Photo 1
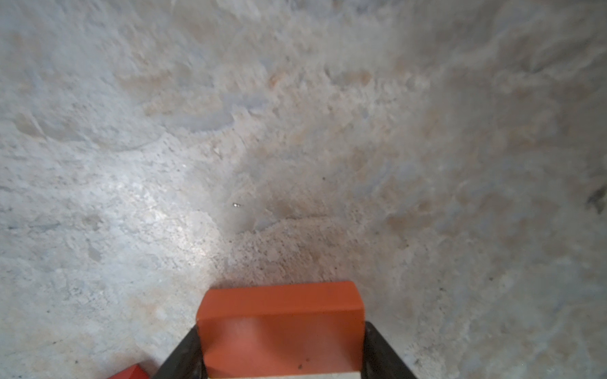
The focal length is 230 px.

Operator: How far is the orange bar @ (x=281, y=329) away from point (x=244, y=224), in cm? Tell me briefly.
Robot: Looks like 3.8 centimeters.
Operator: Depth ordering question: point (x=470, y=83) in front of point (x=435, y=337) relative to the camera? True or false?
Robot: true
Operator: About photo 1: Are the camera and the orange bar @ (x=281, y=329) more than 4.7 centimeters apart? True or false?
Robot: true
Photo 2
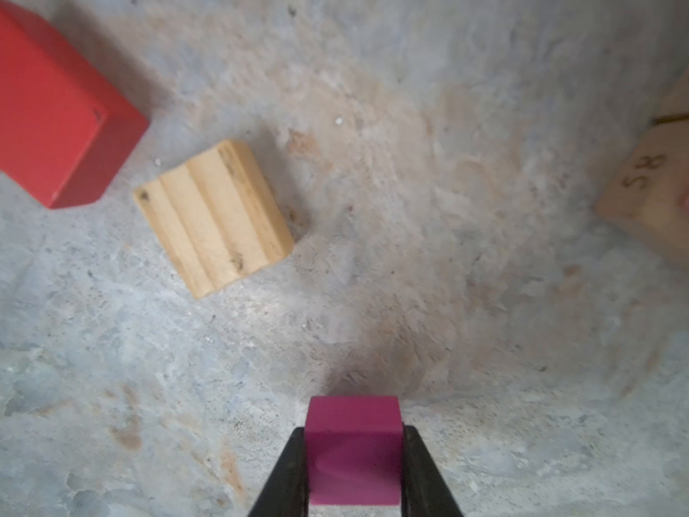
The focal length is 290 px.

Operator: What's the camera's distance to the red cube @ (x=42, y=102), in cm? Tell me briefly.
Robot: Roughly 7.2 centimeters from the viewpoint.
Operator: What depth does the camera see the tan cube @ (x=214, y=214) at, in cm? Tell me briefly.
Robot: 7.7 centimeters or so.
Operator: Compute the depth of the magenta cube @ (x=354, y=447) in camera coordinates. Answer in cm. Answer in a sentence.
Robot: It's about 8.2 centimeters away.
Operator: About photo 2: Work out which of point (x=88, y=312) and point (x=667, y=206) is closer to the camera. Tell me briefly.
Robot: Going with point (x=667, y=206).
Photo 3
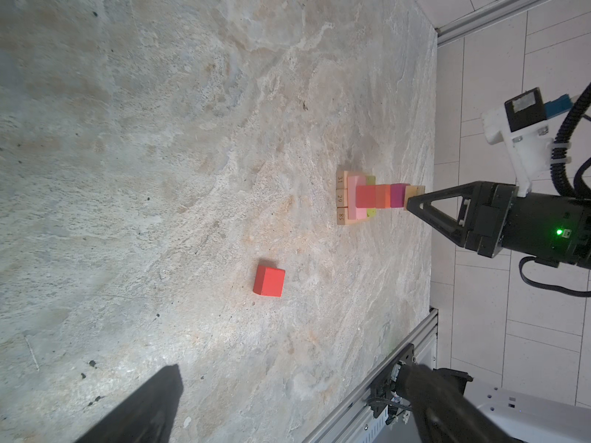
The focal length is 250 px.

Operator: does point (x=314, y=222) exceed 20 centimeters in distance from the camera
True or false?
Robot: true
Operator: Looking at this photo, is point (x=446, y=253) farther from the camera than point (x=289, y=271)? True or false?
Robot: true
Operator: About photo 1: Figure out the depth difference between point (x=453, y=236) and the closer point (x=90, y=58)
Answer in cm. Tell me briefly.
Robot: by 2.5 centimeters
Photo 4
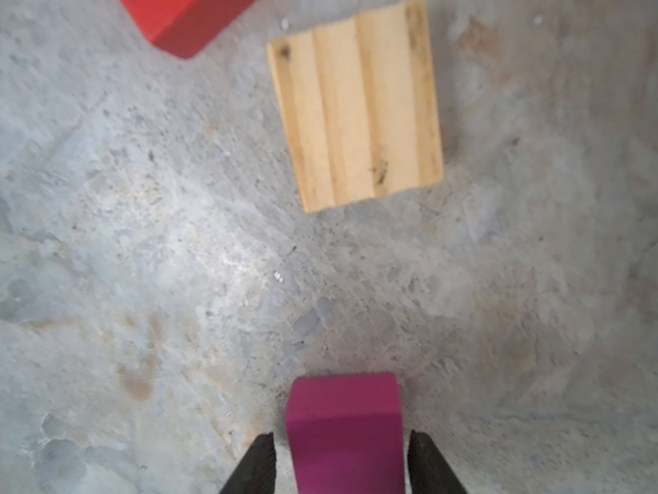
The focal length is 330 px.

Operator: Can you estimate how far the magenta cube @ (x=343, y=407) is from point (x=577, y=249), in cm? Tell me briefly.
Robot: About 7.0 centimeters apart.
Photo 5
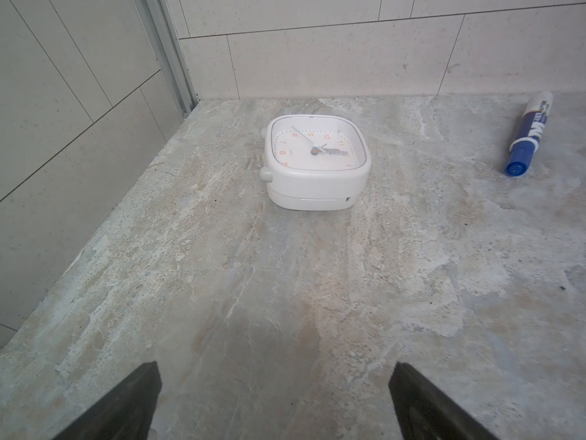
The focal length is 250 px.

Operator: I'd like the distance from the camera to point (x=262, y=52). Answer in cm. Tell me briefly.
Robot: About 37.9 centimeters from the camera.
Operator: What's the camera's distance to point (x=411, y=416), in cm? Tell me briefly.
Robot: Depth: 8.0 centimeters.
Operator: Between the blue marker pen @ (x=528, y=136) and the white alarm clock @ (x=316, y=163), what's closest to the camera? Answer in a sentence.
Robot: The white alarm clock is the nearer one.
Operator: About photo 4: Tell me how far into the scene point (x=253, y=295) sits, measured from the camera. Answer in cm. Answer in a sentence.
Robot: I'd estimate 9.0 centimeters.
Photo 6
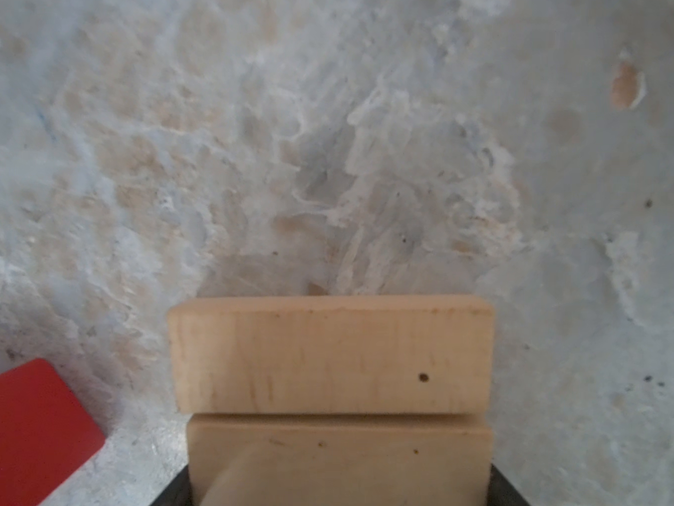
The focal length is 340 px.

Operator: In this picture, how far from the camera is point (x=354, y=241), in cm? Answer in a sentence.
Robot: It's roughly 8.8 centimeters from the lens.
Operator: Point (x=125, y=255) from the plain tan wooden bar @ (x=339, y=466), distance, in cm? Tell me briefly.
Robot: Roughly 7.6 centimeters.
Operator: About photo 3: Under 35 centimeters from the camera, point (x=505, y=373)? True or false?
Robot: false
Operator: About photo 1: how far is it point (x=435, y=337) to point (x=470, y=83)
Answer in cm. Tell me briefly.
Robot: Straight line: 9.6 centimeters.
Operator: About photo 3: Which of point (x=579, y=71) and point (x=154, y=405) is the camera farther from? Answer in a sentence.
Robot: I'd go with point (x=579, y=71).
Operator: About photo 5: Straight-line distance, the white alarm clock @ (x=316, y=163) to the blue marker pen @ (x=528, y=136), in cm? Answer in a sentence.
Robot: I get 20.0 centimeters.
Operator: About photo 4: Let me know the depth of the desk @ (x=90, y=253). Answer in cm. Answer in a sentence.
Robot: That's 9.1 centimeters.
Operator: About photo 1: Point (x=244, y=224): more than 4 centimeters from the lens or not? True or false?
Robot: true
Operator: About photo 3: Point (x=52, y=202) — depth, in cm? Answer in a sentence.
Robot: That's 16.1 centimeters.
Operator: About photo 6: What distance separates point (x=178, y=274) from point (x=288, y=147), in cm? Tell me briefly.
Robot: Roughly 4.3 centimeters in a straight line.
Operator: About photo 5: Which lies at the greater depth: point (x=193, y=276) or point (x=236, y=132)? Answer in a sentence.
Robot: Point (x=236, y=132), it's more distant.
